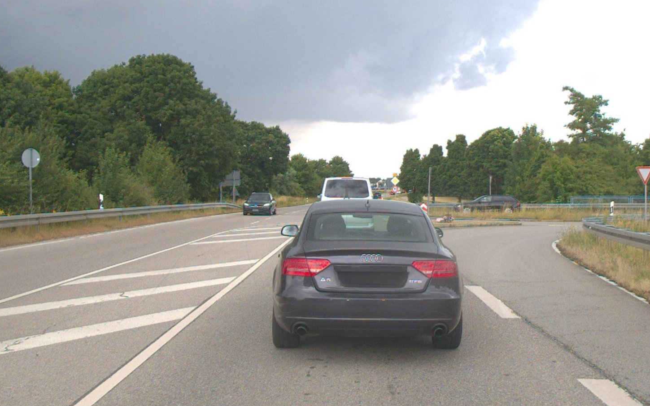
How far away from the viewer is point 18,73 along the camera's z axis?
62226mm

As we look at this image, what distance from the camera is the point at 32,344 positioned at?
728 cm

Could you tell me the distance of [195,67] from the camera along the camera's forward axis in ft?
206

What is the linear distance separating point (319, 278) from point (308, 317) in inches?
13.3

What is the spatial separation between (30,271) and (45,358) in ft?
24.8

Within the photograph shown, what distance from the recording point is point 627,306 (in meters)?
9.53

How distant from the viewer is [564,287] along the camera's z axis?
37.7 feet

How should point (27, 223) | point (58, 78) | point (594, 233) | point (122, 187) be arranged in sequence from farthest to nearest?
1. point (58, 78)
2. point (122, 187)
3. point (27, 223)
4. point (594, 233)

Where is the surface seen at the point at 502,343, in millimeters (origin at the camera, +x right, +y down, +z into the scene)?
(1766, 1340, 7154)

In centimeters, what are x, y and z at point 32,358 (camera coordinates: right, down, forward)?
(-260, 132, 665)

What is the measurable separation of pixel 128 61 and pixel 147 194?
78.3 feet

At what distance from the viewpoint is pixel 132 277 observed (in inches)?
509

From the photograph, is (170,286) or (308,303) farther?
(170,286)

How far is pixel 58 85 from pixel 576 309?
5968 cm

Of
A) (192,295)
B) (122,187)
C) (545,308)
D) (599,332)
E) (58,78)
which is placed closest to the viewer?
(599,332)

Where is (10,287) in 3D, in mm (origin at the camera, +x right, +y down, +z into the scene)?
(-4844, 1246, 11528)

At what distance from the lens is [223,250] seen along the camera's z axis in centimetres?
1885

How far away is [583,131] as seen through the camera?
201ft

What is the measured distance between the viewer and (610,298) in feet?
34.0

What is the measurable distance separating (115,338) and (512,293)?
5963mm

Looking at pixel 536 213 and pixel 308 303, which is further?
pixel 536 213

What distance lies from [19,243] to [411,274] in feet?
54.8

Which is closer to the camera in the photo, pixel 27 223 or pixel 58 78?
pixel 27 223
